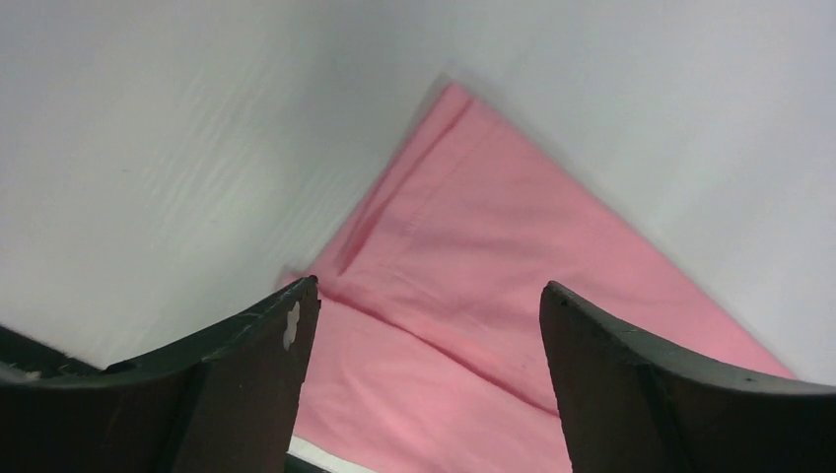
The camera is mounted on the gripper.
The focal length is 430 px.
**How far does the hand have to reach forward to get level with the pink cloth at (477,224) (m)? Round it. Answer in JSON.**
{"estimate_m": 0.08}

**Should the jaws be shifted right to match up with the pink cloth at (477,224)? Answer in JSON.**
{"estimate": true}

